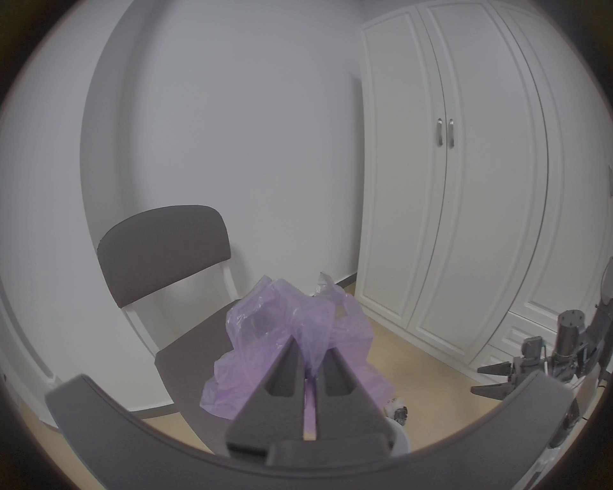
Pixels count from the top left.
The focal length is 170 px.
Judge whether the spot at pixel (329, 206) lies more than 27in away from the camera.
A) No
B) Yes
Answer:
B) Yes
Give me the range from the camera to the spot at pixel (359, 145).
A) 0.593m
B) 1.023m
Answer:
B) 1.023m
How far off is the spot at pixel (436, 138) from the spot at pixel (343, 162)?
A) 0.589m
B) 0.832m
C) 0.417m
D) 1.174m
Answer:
A) 0.589m
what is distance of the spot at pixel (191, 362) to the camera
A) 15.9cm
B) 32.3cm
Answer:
B) 32.3cm
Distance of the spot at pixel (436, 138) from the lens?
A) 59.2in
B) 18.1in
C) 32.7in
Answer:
B) 18.1in
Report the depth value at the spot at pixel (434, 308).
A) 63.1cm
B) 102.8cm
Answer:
A) 63.1cm
